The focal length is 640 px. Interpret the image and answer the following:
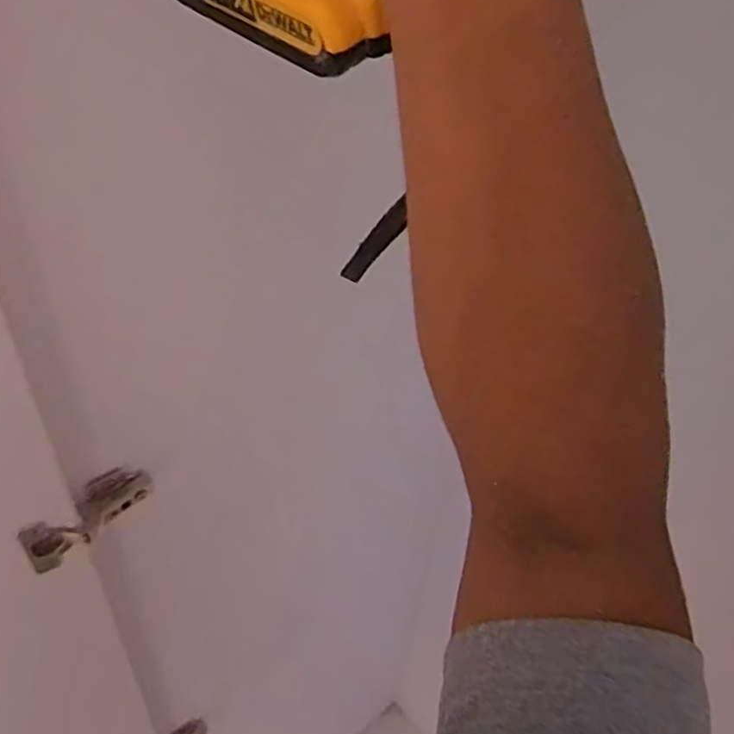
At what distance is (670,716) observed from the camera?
7.98 inches

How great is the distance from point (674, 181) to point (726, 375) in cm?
14.9

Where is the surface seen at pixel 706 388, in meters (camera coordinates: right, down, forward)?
(0.169, 0.011, 0.314)

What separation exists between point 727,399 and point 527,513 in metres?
0.13

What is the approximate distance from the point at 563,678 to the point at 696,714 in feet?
0.17

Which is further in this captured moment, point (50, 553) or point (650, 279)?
point (50, 553)

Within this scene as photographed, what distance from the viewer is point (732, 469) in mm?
277

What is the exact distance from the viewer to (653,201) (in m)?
0.40

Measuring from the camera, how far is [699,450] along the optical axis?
0.30 m

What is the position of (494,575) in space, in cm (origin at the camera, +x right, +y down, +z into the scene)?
(4.9, 8.0, 24.2)

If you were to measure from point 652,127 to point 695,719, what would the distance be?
35.7cm

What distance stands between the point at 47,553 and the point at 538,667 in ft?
1.51

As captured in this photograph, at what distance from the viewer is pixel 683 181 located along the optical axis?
0.39m

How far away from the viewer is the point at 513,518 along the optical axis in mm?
240

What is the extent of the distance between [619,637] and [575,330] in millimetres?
104

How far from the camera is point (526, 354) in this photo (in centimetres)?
23.0

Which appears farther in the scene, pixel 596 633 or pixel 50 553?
pixel 50 553

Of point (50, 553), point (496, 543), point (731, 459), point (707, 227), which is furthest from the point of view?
point (50, 553)

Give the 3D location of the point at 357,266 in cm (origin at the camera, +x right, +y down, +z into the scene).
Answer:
(-0.4, -4.5, 29.3)

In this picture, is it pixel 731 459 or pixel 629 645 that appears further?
pixel 731 459

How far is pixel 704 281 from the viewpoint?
1.152ft

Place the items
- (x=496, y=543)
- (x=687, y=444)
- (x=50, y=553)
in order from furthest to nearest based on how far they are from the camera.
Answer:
1. (x=50, y=553)
2. (x=687, y=444)
3. (x=496, y=543)

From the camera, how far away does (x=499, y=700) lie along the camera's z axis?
210 mm
